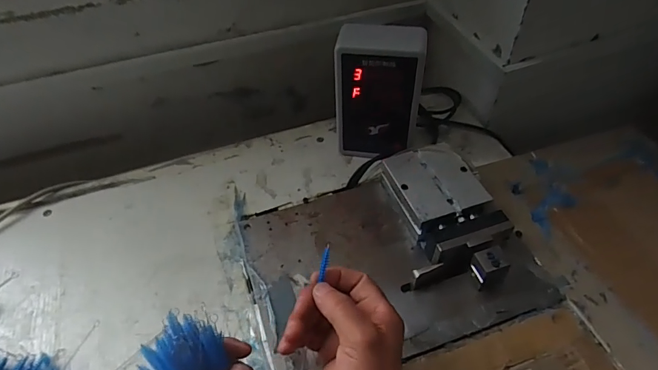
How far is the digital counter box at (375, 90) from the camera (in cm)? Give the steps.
Opposite edges: (374, 24), (374, 156)
Physical size ~ 17.6 cm
Apparent size = 156 - 24 = 132 px
Focal length ~ 410 px
Depth = focal length * physical size / apparent size = 410 * 17.6 / 132 = 54.7 cm
